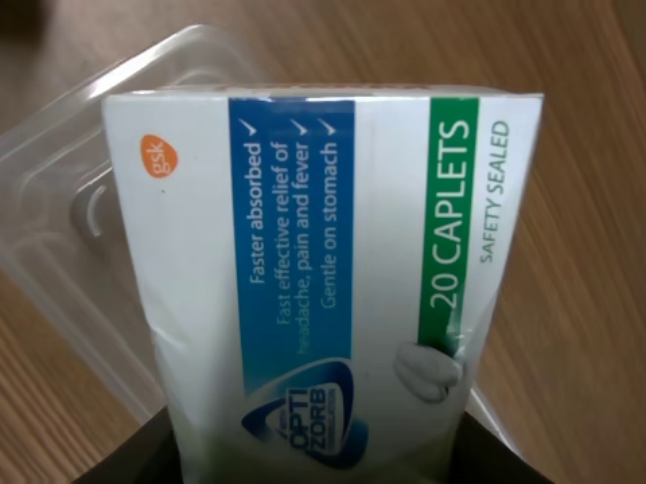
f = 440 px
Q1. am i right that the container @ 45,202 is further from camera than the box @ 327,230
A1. yes

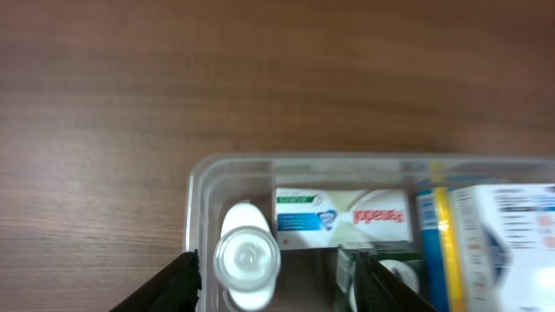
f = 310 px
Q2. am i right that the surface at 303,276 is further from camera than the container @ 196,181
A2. yes

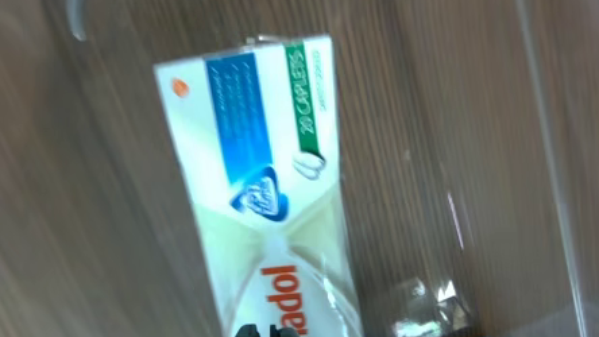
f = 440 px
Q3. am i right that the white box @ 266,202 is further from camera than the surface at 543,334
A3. no

